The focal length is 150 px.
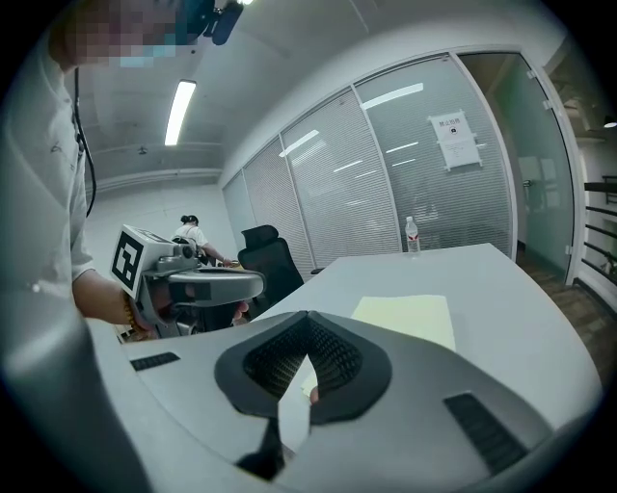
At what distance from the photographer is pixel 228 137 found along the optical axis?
2329mm

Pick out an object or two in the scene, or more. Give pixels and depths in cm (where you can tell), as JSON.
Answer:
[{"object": "bottle", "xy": [412, 235], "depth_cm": 66.5}, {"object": "white notice", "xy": [454, 140]}]

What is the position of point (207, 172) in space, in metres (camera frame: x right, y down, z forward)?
(-2.170, -1.494, 2.517)

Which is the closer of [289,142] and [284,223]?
[289,142]

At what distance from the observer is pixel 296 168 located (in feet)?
5.573

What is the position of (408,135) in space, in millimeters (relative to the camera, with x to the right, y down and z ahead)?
(837, -926, 928)

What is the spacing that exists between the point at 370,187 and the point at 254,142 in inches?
77.94

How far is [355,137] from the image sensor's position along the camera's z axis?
119.6 centimetres

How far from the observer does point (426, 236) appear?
1089 mm

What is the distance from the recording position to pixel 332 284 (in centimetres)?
70.0

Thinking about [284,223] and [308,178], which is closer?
[308,178]

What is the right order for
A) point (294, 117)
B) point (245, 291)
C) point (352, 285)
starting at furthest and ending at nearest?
point (294, 117)
point (352, 285)
point (245, 291)

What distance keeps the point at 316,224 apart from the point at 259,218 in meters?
1.133

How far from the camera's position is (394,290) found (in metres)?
0.499

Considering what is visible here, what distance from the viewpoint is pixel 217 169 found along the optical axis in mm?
2643

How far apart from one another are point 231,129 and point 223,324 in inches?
134.11

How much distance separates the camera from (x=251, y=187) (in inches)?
90.15

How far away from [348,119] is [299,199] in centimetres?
107.0
